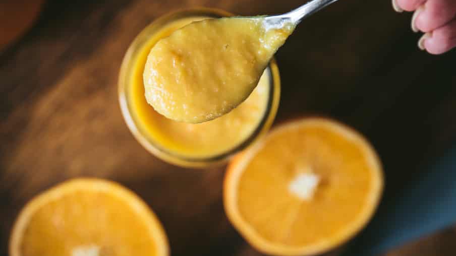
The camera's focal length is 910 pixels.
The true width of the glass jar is 0.07 m.
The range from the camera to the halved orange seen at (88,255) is 0.40 m.
